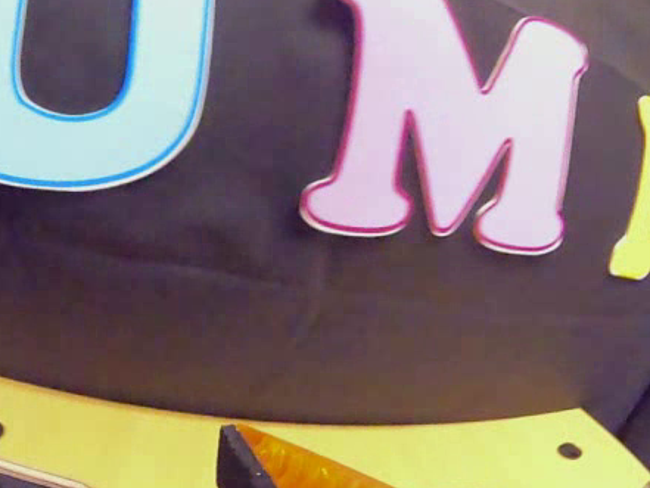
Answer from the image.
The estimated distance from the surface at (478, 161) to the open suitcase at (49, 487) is 0.547 metres.
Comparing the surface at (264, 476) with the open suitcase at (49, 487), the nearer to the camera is the surface at (264, 476).
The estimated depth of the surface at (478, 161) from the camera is 0.494 metres.
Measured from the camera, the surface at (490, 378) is 0.638 metres away.
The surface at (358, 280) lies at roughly 0.511 metres from the camera.
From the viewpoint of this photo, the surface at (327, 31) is 0.409 metres away.
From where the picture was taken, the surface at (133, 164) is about 0.390 metres away.
